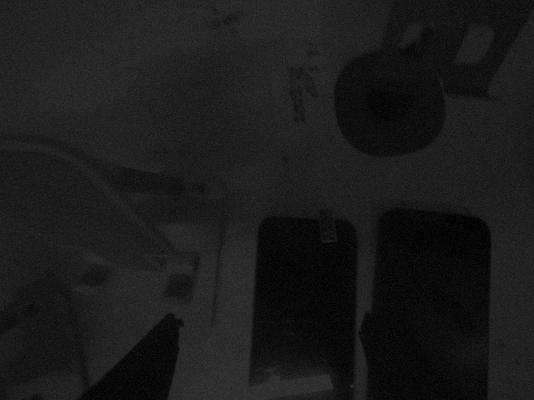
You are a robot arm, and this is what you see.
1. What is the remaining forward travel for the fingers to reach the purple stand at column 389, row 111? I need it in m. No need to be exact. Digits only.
0.12
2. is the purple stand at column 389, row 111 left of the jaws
No.
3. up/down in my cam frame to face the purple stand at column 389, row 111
up
